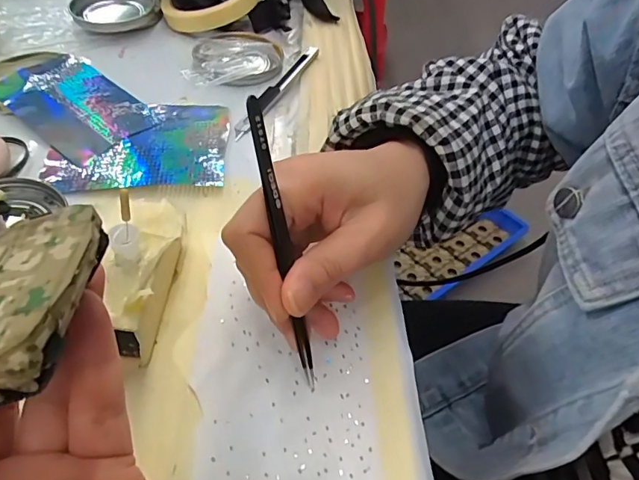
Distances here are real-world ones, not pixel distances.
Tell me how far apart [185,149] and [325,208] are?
156 mm

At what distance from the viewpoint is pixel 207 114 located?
37.1 cm

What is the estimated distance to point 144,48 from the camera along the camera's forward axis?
0.43m

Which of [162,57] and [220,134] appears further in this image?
[162,57]

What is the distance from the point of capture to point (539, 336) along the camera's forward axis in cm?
27.1

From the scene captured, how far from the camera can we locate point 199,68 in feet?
1.28

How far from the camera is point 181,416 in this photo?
213 mm

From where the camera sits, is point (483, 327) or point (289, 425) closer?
point (289, 425)

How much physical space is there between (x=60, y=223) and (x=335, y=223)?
0.423 feet

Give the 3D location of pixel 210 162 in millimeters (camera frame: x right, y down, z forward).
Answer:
(-77, -54, 328)

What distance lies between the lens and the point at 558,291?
0.26m

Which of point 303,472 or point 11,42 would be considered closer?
point 303,472

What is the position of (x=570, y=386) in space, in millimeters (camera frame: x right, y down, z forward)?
(123, 72, 249)

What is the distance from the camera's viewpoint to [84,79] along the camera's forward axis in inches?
14.38

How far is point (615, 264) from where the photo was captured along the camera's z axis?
8.88 inches

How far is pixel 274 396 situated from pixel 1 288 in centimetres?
14.1

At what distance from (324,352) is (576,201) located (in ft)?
0.50

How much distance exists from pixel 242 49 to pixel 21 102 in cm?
19.1

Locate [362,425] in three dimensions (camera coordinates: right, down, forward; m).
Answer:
(0.019, 0.084, 0.220)

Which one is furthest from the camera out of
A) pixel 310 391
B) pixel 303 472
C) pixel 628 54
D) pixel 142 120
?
pixel 142 120

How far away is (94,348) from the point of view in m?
0.14

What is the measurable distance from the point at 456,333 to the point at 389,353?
24.1cm

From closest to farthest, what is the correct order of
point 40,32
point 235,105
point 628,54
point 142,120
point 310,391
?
point 310,391 < point 628,54 < point 142,120 < point 235,105 < point 40,32
